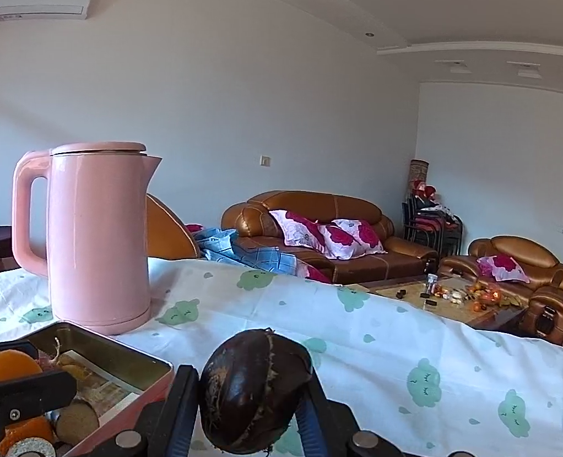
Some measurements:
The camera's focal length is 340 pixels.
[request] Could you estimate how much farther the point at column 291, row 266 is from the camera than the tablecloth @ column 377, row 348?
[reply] 4.2 ft
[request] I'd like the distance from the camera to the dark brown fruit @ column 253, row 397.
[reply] 0.3 ft
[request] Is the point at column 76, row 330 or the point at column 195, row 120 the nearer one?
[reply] the point at column 76, row 330
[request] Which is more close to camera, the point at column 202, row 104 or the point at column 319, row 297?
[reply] the point at column 319, row 297
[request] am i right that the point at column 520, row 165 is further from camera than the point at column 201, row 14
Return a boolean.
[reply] true
